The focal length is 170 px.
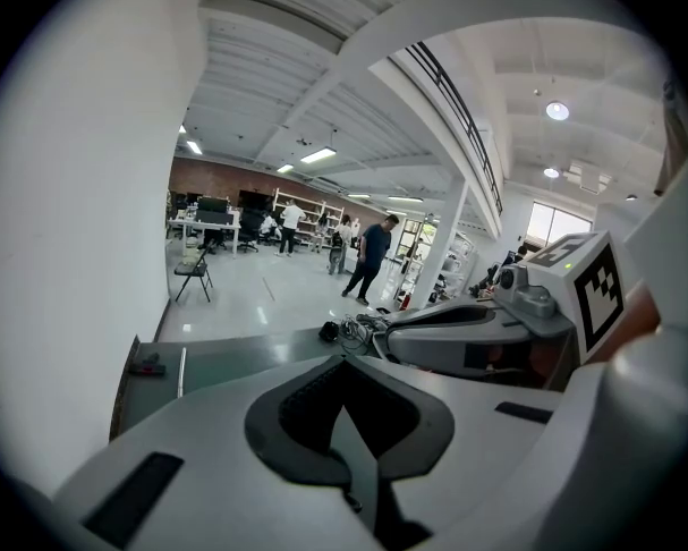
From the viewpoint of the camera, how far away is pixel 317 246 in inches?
246.99

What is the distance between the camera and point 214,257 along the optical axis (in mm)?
3373

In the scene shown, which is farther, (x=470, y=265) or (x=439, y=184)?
(x=470, y=265)

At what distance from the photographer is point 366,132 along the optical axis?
7.444ft

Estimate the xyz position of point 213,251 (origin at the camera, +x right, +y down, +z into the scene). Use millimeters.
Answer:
(-3354, -615, 3740)

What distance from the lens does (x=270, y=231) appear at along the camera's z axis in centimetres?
569.7

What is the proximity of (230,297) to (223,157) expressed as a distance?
4.88 meters

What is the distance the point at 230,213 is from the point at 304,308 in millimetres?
2749

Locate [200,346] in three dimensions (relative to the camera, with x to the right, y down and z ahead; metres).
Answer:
(-1.090, 0.547, 1.017)

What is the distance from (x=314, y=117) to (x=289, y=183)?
3.61 metres

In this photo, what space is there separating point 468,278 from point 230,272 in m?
8.36

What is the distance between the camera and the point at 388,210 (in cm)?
571.1

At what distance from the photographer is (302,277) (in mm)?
3780

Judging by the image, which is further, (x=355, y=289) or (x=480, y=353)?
(x=355, y=289)

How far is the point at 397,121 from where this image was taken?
180.6 cm

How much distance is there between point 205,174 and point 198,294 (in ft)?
14.77

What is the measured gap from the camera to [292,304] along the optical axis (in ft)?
8.51

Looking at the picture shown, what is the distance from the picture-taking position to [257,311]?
85.00 inches

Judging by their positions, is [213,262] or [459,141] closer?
[459,141]

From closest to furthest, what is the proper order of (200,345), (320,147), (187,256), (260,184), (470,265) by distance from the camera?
(200,345)
(187,256)
(320,147)
(260,184)
(470,265)

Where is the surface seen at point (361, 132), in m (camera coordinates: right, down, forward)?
(0.289, -2.375, 2.315)

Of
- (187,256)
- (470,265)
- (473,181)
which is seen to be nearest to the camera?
(473,181)

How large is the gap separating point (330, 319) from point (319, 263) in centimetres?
294.5
